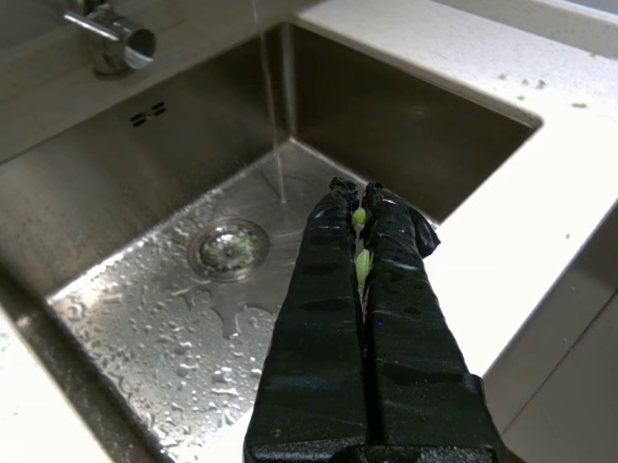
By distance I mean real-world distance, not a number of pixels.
What's the straight distance from the spot at [70, 101] over to the spot at [377, 84]? Tell me briefly. About 38.1 centimetres apart.
Which object lies further away from the lens, the spot at [70, 101] or the spot at [339, 45]? Tell me briefly. I think the spot at [339, 45].
What's the length of the vector from the spot at [82, 37] to the sink at pixel [167, 294]? Tell me briefly. It comes to 33.5 centimetres.
